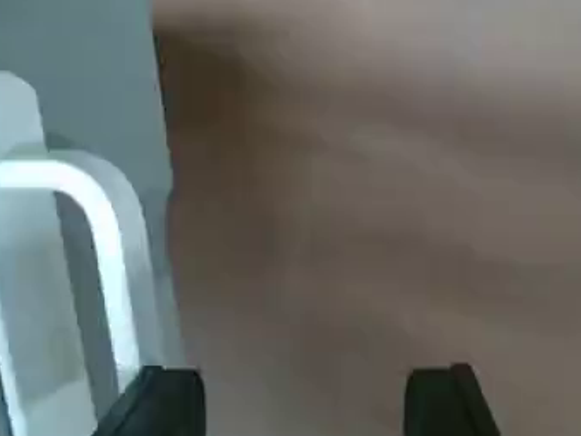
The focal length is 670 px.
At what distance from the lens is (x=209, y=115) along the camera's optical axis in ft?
1.375

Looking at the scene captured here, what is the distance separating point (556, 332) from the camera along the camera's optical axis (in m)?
0.395

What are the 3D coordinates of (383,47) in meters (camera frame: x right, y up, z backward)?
(0.053, 0.098, -0.374)

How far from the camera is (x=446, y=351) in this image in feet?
1.378

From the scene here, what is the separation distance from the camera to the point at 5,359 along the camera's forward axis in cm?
17.1

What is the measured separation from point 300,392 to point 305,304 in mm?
66

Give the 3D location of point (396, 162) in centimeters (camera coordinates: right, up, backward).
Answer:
(6.4, 3.3, -39.2)

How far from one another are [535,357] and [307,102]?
211 millimetres

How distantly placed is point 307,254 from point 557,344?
0.164m

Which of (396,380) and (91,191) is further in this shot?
(396,380)

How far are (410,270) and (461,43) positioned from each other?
14.1cm

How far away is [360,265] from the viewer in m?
0.420

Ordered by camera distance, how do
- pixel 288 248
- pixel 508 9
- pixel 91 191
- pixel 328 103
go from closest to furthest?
pixel 91 191, pixel 508 9, pixel 328 103, pixel 288 248

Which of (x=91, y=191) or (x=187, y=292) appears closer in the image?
(x=91, y=191)

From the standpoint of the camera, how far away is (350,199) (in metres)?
0.408

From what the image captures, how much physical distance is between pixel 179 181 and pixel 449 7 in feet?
0.666

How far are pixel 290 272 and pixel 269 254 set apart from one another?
0.057 ft

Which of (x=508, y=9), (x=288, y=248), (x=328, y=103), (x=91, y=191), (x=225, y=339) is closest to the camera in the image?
(x=91, y=191)

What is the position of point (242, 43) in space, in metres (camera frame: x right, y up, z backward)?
(-0.029, 0.105, -0.399)

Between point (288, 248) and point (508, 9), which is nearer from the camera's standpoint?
point (508, 9)

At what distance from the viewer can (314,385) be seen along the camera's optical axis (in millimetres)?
457

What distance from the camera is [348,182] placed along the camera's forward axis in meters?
0.405

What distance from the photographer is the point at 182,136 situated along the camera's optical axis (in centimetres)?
42.9
